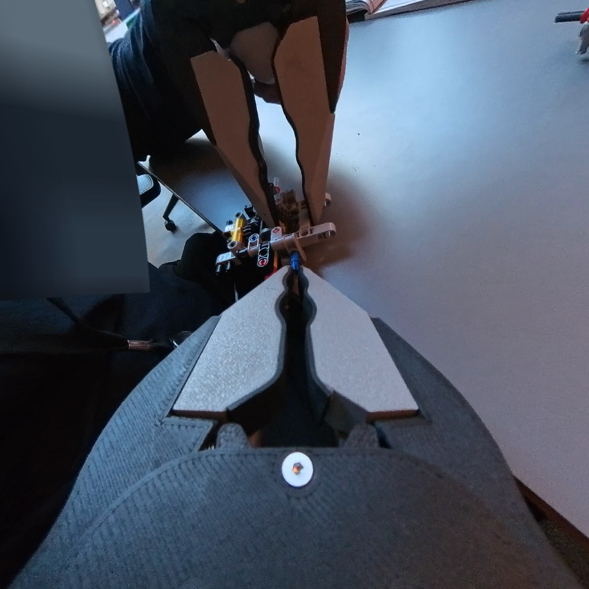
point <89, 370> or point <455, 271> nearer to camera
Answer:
The nearer one is point <455, 271>.
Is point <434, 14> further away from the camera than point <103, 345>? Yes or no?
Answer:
Yes.
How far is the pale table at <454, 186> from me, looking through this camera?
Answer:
16.0 centimeters or so.
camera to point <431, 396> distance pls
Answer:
I'd estimate 6.8 centimeters.
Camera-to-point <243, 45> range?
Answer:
Somewhere near 14.6 centimeters.
